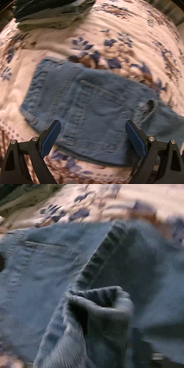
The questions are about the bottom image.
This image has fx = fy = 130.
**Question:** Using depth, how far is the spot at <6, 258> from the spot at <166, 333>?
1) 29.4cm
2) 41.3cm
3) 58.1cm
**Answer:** 1

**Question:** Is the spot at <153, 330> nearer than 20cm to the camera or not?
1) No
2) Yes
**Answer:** 2

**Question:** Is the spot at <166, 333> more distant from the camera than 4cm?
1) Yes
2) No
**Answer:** 1

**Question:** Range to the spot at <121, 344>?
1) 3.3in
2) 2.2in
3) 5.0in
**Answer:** 1

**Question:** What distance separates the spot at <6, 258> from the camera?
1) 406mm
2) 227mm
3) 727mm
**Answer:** 2

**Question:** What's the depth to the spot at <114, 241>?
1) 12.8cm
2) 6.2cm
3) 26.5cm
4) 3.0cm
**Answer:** 1

